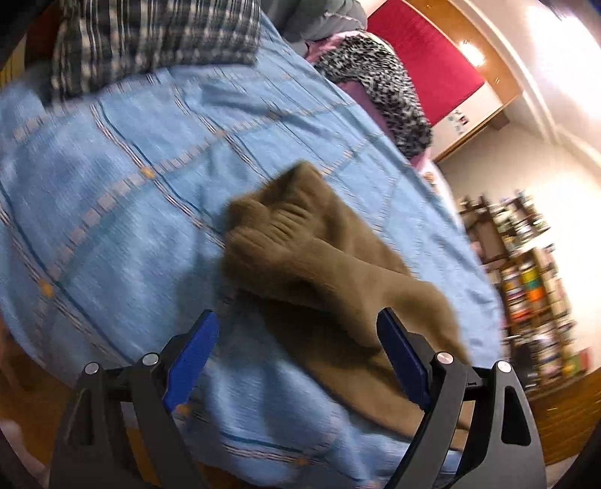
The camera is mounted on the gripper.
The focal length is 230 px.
Give me the depth of the blue bedspread @ (124, 210). In mm, please.

approximately 123 mm

Give me the depth of the spot at pixel (250, 202). In mm, please.

approximately 192 mm

Give me the depth of the brown fleece pants @ (322, 271). In mm, please.

approximately 163 mm

Give me the depth of the leopard-print cloth @ (379, 75). In mm, please.

approximately 813 mm

Give me the depth of the spot at pixel (200, 88). In mm, please.

approximately 254 mm

Give me the depth of the spot at pixel (191, 273). In mm, please.

approximately 147 mm

How far away does the spot at pixel (107, 258) sit from the point where this was shot in mm?

approximately 107 mm

